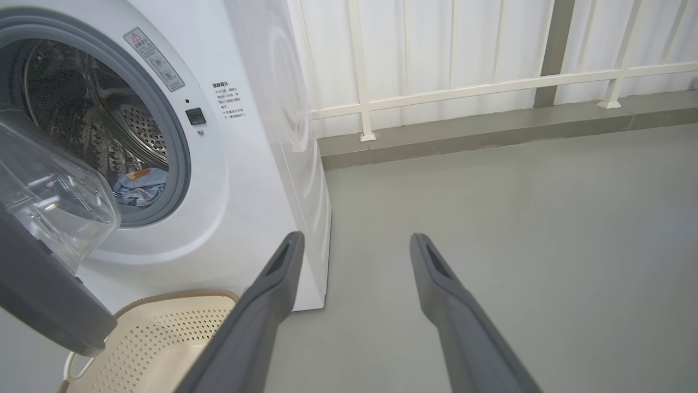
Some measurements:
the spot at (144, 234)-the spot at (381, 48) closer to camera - the spot at (144, 234)
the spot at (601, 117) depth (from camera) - 103.1 cm
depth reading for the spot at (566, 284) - 53.1 cm
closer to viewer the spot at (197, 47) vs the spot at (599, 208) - the spot at (197, 47)
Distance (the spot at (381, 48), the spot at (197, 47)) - 90.2 cm
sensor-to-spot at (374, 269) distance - 66.1 cm
